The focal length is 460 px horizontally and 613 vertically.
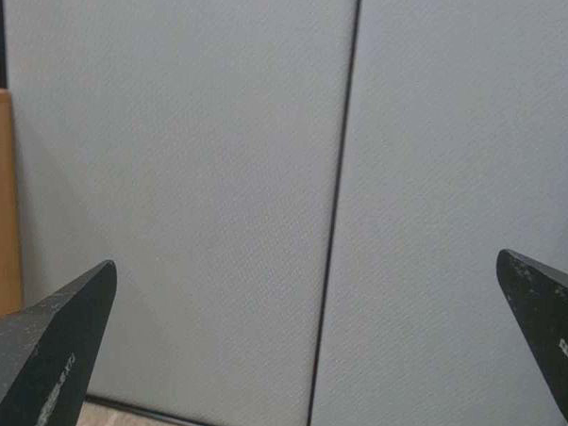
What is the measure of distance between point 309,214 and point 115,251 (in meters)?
0.346

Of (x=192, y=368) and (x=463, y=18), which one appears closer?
(x=463, y=18)

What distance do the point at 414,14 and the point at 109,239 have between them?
562 millimetres

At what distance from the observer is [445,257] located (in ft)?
2.390

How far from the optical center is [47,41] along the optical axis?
74.0 cm

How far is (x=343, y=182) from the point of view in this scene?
0.721m

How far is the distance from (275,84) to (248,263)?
0.740 ft

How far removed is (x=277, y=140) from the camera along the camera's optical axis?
726 millimetres

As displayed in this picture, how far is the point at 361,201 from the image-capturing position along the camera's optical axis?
0.727 metres

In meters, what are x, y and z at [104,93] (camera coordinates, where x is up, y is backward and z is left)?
(0.144, -0.744, 0.292)

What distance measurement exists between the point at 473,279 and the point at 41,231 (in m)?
0.742

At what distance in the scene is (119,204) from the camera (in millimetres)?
777

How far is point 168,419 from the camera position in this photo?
33.68 inches

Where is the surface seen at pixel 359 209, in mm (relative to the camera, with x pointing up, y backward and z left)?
(3, -730, -119)

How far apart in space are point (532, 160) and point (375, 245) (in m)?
0.243

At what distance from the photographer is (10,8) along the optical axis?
0.738 m

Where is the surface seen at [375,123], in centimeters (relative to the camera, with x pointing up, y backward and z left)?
(9.9, -70.1, -13.6)

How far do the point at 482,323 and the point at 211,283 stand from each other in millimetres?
452

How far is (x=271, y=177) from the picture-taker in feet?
2.423
